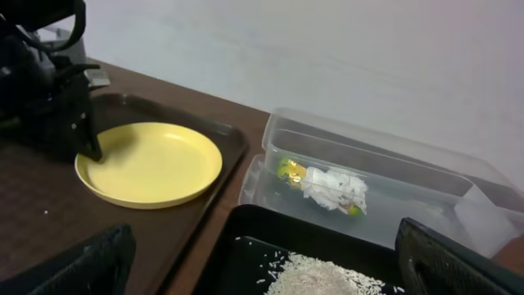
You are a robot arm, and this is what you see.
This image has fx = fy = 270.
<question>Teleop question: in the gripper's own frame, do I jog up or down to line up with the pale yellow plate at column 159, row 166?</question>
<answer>down</answer>
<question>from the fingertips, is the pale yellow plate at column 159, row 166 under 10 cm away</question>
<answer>no</answer>
